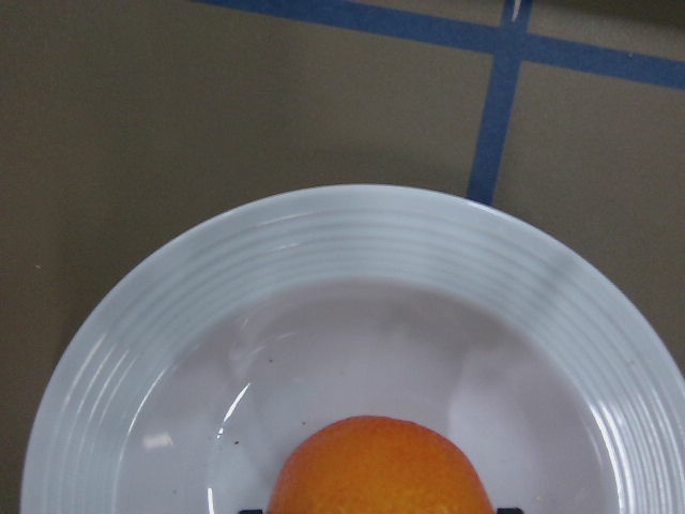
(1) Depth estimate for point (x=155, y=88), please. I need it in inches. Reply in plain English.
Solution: The camera is separated from point (x=155, y=88) by 7.3 in.
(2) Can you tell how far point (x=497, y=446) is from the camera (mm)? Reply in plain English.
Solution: From the lens, point (x=497, y=446) is about 173 mm away.
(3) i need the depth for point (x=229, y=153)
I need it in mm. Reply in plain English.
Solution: Along the camera's viewing axis, point (x=229, y=153) is 185 mm out.
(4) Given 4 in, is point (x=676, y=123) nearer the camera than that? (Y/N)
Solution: N
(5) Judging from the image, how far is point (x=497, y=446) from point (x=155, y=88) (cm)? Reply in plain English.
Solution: The distance from point (x=497, y=446) to point (x=155, y=88) is 17.9 cm.
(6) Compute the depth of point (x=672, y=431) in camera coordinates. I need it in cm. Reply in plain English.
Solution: The distance between the lens and point (x=672, y=431) is 14.7 cm.
